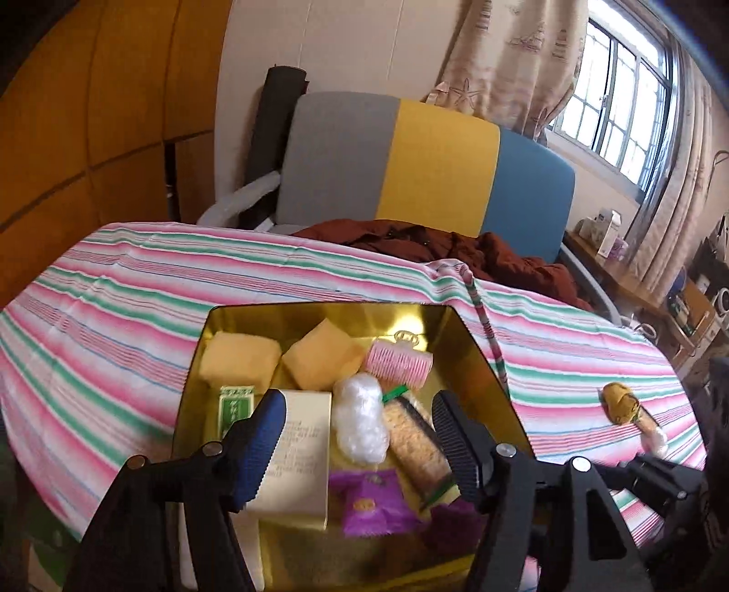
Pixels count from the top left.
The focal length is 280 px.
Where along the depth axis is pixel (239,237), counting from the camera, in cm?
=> 48.8
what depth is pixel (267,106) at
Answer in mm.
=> 847
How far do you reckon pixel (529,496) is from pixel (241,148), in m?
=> 1.521
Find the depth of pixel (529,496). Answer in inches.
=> 2.0
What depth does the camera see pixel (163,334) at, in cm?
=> 28.9
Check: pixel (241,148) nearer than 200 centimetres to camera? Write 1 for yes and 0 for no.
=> 1
